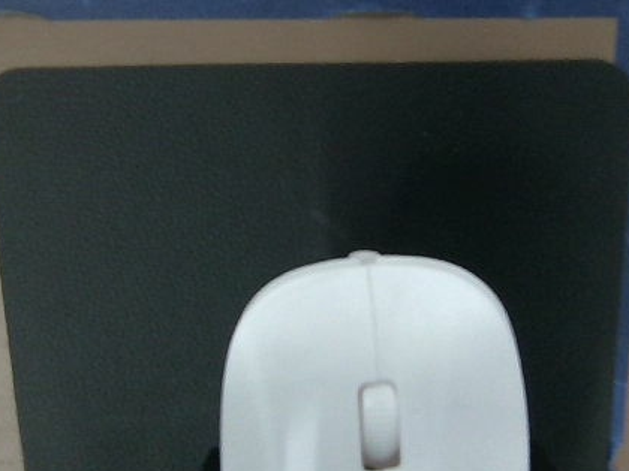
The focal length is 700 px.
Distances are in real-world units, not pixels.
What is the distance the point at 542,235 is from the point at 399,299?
0.211ft

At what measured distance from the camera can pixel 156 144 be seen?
174 mm

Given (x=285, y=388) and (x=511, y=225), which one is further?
(x=511, y=225)

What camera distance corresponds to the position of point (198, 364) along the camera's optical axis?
0.615 ft

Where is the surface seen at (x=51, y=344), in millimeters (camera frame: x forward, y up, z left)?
(187, -29, 70)

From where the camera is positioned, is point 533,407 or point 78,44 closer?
point 78,44

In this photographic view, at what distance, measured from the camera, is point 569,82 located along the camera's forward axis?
171mm

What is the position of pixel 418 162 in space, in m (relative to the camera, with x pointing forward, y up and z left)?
(0.175, 0.018, -0.026)

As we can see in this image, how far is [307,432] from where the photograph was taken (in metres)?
0.135

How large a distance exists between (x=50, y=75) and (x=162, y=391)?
0.285 feet

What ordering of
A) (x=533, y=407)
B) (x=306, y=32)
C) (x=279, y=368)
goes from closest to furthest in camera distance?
(x=279, y=368), (x=306, y=32), (x=533, y=407)

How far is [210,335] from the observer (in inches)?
7.30

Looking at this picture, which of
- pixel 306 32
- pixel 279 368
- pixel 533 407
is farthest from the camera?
pixel 533 407

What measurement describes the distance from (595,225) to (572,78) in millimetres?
38

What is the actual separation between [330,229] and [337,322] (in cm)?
5.0

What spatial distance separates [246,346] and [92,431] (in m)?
0.083

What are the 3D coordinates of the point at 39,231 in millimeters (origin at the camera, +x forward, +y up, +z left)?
(180, 1, 71)

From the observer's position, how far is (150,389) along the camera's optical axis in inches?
7.45

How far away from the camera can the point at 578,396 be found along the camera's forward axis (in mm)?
190

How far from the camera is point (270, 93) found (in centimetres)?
17.2

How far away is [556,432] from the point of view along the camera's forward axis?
0.192 metres

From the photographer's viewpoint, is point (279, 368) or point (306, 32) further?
point (306, 32)

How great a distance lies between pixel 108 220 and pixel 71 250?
1.3 centimetres
